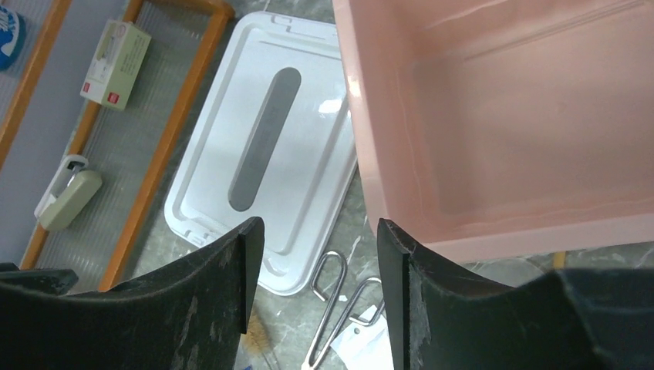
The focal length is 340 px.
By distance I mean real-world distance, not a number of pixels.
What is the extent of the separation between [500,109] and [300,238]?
226 mm

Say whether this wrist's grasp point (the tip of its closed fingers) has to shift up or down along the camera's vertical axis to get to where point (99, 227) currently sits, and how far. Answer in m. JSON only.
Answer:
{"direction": "down", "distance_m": 0.042}

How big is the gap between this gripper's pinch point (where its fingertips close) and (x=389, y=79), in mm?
140

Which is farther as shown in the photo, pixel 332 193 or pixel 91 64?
pixel 91 64

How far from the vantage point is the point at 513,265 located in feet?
0.924

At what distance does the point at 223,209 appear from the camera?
1.253ft

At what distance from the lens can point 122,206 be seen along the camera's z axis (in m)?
0.455

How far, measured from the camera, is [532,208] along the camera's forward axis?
11.01 inches

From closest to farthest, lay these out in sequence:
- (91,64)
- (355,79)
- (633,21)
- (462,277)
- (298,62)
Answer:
1. (462,277)
2. (355,79)
3. (633,21)
4. (298,62)
5. (91,64)

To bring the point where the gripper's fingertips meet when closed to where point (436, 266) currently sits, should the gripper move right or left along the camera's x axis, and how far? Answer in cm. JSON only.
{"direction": "right", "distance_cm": 3.3}

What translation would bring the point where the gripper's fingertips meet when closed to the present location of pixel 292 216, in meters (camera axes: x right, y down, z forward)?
(-0.036, 0.016, 0.200)

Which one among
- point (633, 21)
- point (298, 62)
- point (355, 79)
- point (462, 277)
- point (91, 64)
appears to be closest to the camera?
point (462, 277)

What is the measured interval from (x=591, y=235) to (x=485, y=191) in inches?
5.93

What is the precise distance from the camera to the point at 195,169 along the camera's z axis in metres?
0.406

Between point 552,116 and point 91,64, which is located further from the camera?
point 91,64

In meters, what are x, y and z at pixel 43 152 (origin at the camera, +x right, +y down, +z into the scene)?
(-0.396, -0.043, 0.453)

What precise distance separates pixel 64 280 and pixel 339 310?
0.753 feet

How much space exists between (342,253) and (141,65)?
1.272 ft

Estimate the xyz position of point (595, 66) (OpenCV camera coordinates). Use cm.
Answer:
(22.0, -9.8, 27.8)

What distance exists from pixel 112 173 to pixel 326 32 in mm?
353

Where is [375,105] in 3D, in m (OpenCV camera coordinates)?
(0.026, -0.048, 0.207)

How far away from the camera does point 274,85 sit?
38.1cm

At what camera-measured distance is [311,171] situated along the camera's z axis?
34.9 cm

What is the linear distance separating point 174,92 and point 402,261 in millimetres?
452

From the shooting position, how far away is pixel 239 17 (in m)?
0.433

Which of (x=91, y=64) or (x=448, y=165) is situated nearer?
(x=448, y=165)

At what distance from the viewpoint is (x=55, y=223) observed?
1.498ft
